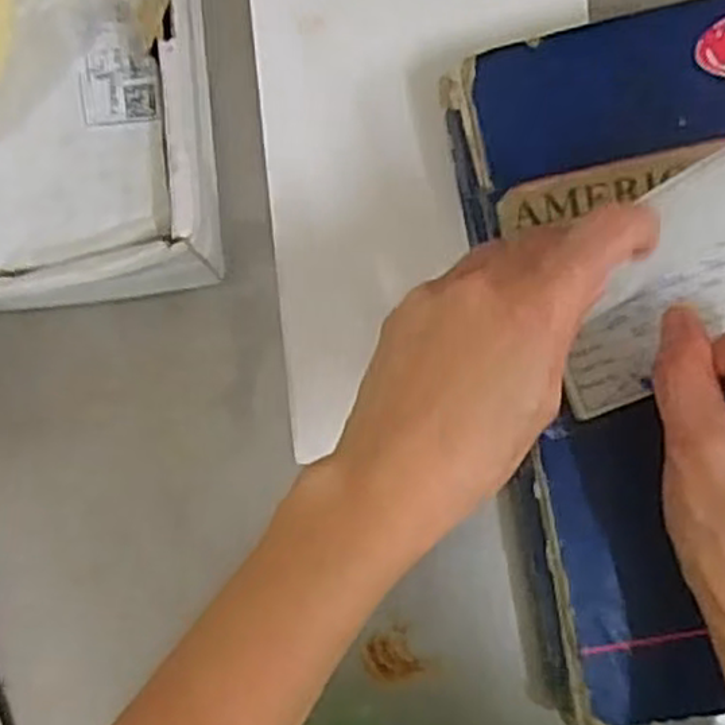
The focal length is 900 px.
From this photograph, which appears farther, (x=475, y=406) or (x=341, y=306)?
(x=341, y=306)

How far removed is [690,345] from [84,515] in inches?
10.37

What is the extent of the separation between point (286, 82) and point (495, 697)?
285mm

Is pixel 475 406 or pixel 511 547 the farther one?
pixel 511 547

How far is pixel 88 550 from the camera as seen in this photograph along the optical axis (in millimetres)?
402

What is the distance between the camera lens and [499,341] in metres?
0.292

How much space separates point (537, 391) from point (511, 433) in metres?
0.016

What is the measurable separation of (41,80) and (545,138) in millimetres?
192

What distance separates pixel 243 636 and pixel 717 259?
9.08 inches

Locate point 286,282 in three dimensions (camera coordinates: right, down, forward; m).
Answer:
(-0.034, -0.033, 0.397)

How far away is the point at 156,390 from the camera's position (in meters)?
0.400

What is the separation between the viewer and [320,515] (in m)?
0.287

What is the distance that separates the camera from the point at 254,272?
0.400 metres

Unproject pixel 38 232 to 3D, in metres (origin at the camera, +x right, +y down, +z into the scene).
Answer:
(-0.119, -0.046, 0.327)

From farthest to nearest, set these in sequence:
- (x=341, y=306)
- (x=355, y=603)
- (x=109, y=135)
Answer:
(x=341, y=306), (x=109, y=135), (x=355, y=603)

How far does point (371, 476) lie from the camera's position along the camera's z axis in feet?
0.957

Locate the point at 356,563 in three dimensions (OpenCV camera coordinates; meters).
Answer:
(-0.002, 0.065, 0.283)

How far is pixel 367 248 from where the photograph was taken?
0.396 m

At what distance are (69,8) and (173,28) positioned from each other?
0.114 feet

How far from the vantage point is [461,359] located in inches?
11.57

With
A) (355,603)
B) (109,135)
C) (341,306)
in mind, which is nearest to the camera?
(355,603)

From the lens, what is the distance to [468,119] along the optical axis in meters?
0.372

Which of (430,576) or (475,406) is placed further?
(430,576)
